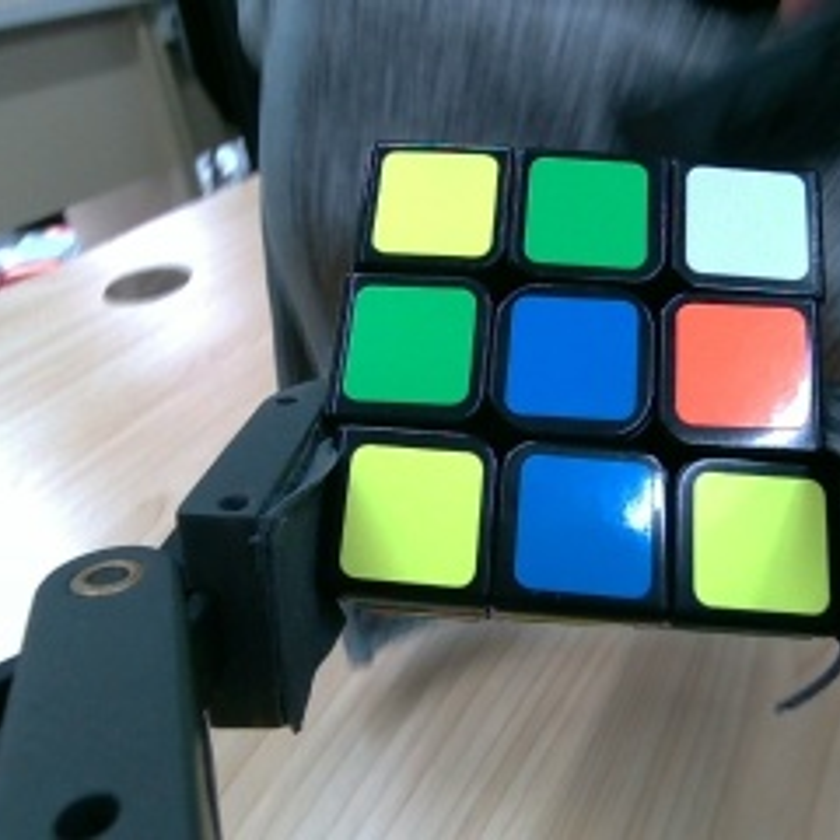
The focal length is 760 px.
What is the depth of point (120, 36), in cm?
160.9
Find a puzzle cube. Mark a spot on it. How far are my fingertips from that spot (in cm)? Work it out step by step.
Where the fingertips would meet: at (556, 433), depth ≈ 11.2 cm
Puzzle cube: at (586, 379), depth ≈ 8.9 cm
Ahead = object depth - fingertip depth = 8.9 - 11.2 = -2.3 cm
Right of the fingertips ≈ 0.1 cm
Down from the fingertips ≈ -0.7 cm
Straight-line distance = √(ahead² + right² + down²) = √((-2.3)² + 0.1² + (-0.7)²) = 2.4 cm
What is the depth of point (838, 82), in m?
0.13
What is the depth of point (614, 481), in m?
0.08
